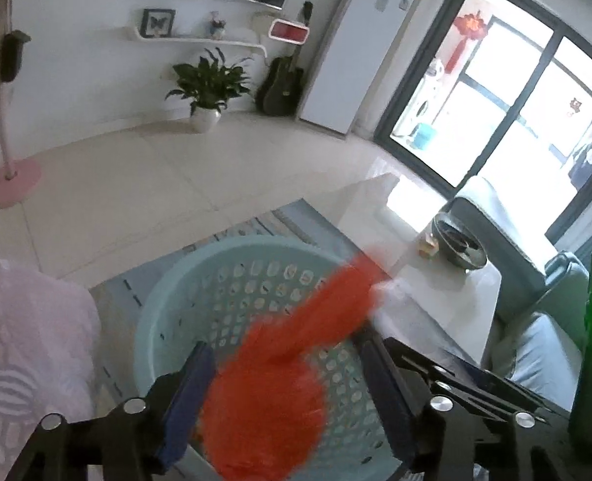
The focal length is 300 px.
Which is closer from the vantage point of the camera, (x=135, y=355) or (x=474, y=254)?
(x=135, y=355)

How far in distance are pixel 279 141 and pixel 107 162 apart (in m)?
1.156

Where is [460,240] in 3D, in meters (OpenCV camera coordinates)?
(0.606, -0.011, 1.003)

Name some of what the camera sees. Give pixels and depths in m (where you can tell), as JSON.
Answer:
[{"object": "smeared orange-red bag", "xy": [271, 417], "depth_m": 0.119}, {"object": "grey sofa", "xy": [536, 337], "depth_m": 1.028}, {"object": "coat stand", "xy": [11, 175]}, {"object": "pale blue perforated basket", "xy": [191, 289], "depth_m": 0.276}]

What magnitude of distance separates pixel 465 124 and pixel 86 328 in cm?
333.0

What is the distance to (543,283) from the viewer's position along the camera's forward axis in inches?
48.06

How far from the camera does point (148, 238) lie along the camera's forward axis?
1.071 meters

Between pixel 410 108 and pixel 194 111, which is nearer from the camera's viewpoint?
pixel 194 111

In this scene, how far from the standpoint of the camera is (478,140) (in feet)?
8.136

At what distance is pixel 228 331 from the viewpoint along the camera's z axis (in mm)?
389

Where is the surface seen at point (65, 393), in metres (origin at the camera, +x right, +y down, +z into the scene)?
(-0.118, 0.074, 0.106)

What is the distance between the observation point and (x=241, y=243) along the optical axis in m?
0.307

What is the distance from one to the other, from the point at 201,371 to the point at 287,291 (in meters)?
0.271

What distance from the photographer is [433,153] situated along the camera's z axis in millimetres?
2966

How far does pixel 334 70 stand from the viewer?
215.3 cm

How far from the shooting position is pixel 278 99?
7.465ft

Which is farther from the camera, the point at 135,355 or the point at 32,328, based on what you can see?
the point at 135,355

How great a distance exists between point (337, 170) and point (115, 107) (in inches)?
58.42
